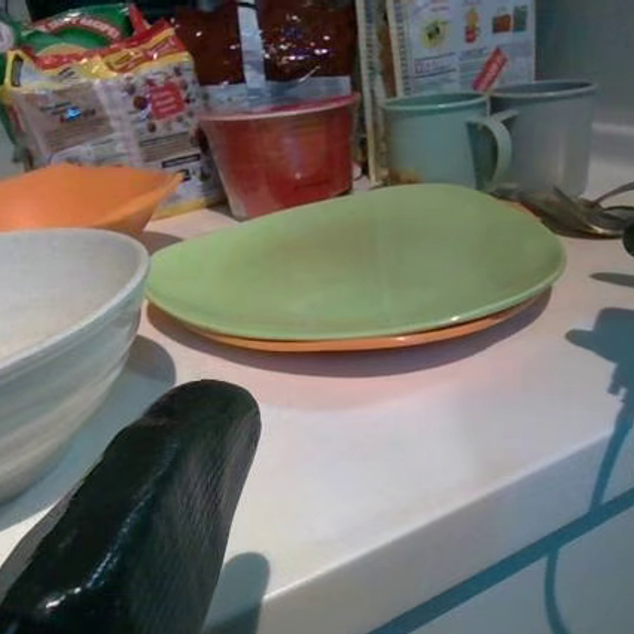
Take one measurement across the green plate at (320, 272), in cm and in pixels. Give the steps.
Real span ≈ 21.7 cm
Endpoints: (152, 301), (552, 234)
Apparent span = √((552 − 152)² + (301 − 234)²) = 406 px
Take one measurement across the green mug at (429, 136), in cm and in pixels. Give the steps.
Real span ≈ 9.7 cm
Endpoints: (385, 134), (511, 142)
Apparent span = √((511 − 385)² + (142 − 134)²) = 126 px
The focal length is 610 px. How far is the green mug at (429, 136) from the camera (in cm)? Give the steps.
Distance from the camera = focal length × real span / apparent span = 610 × 9.7 / 126 = 47.0 cm
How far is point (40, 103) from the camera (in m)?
0.455
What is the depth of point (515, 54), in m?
0.538
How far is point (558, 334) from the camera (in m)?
0.289
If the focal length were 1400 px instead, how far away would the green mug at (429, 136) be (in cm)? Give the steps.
Distance from the camera = focal length × real span / apparent span = 1400 × 9.7 / 126 = 107.8 cm
